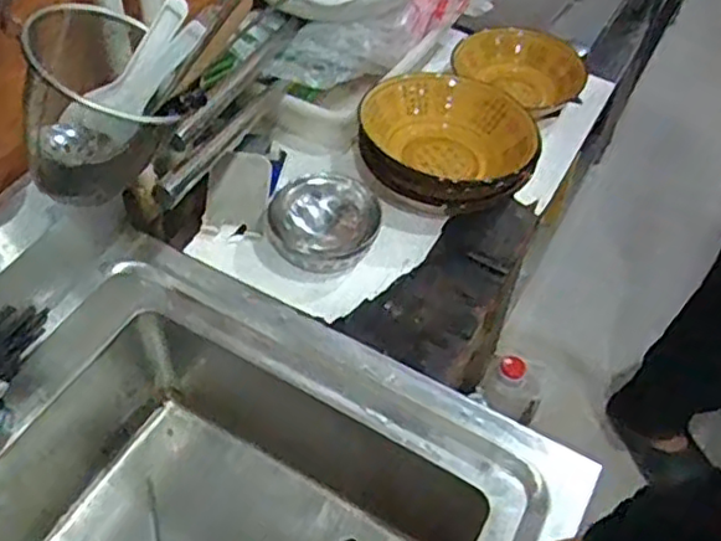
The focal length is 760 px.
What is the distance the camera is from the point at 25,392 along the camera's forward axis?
0.713 metres

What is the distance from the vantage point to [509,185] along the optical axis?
810 millimetres

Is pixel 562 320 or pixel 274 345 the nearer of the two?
pixel 274 345

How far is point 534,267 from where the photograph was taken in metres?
1.580

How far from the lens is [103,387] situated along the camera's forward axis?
0.788m

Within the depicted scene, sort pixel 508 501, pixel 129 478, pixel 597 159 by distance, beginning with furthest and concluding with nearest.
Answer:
pixel 597 159 → pixel 129 478 → pixel 508 501

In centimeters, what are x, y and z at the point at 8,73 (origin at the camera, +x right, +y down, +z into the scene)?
(-30.7, -17.2, 65.1)

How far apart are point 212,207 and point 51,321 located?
207mm

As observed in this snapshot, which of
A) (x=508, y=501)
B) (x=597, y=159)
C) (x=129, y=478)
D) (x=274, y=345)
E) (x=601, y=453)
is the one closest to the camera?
(x=508, y=501)

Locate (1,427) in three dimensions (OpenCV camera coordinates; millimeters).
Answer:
(-328, 144, 683)

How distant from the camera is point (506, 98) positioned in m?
0.860

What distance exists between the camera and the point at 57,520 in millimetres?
781

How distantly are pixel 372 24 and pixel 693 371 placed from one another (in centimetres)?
104.7

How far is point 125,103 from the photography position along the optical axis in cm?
61.8

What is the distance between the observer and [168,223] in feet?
2.709

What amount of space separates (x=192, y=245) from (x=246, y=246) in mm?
59

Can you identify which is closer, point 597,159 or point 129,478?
point 129,478

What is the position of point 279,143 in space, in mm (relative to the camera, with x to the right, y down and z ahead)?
(-97, -152, 904)

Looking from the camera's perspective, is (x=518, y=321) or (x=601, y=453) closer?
(x=601, y=453)

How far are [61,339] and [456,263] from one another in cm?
40.9

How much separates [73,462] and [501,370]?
677 millimetres

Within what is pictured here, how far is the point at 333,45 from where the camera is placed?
0.876 meters

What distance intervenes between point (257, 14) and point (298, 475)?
1.754 ft
